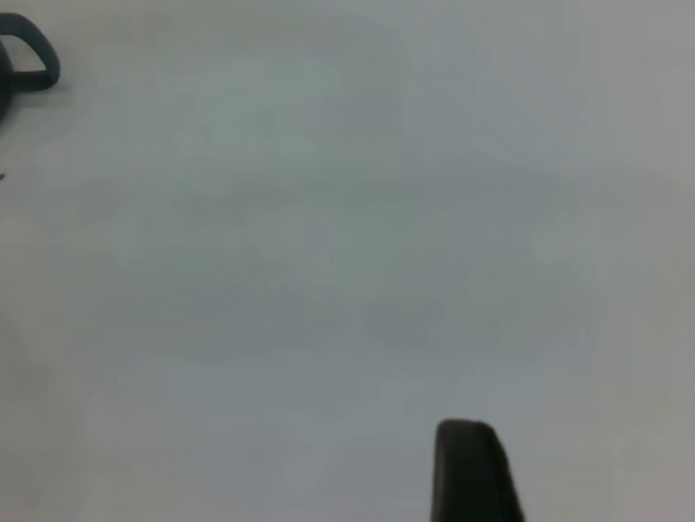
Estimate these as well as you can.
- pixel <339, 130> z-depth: 0.518 m
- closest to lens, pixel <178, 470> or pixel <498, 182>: pixel <178, 470>
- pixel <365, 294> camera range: 0.470 m
